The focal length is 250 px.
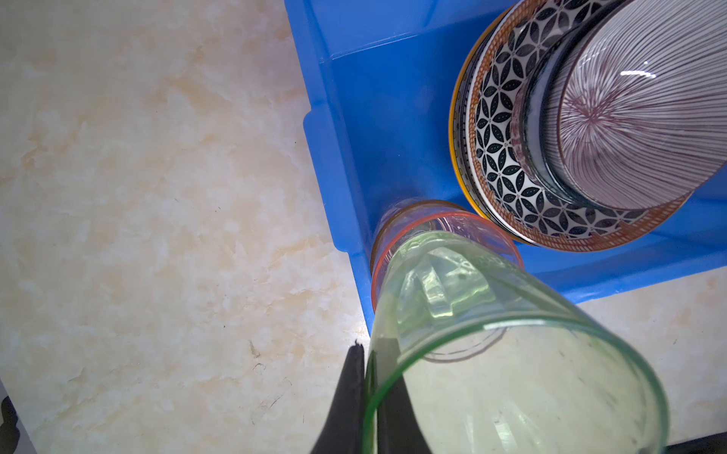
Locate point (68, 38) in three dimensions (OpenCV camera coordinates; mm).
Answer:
(-286, -160, 243)

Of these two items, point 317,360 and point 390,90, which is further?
point 317,360

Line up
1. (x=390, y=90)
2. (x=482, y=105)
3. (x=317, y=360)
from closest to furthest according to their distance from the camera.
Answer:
(x=482, y=105)
(x=390, y=90)
(x=317, y=360)

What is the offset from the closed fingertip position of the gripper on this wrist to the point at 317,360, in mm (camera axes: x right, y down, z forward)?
(-57, 103, 198)

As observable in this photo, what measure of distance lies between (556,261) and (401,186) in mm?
151

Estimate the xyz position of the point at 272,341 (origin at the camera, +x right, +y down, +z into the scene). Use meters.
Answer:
(-0.108, 0.131, 0.288)

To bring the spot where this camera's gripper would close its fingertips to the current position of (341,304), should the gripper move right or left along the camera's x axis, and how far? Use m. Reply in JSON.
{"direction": "left", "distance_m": 0.028}

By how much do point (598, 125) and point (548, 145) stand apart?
72 millimetres

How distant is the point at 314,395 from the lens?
11.75 inches

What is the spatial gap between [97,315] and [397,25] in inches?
16.38

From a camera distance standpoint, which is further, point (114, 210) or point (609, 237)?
point (114, 210)

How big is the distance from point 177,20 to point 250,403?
38.5 centimetres

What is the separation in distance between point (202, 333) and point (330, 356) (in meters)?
0.145

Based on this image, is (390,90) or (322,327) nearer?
(390,90)

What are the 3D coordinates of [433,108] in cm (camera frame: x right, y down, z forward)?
(6.5, -10.0, 25.1)

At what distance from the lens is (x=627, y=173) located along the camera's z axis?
0.592 ft

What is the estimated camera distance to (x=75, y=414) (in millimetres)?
297

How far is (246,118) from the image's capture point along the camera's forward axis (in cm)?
25.4

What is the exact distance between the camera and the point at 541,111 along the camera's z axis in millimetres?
152

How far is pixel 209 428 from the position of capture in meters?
0.302

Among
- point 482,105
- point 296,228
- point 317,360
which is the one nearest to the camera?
point 482,105

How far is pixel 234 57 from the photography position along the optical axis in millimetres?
246

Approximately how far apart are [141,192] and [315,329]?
22.6cm

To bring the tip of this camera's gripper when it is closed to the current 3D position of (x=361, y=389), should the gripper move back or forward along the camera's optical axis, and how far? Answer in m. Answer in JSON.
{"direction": "back", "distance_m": 0.023}

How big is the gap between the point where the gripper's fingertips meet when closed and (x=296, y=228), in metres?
0.196

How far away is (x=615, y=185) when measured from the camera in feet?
0.577

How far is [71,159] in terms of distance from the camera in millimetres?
257
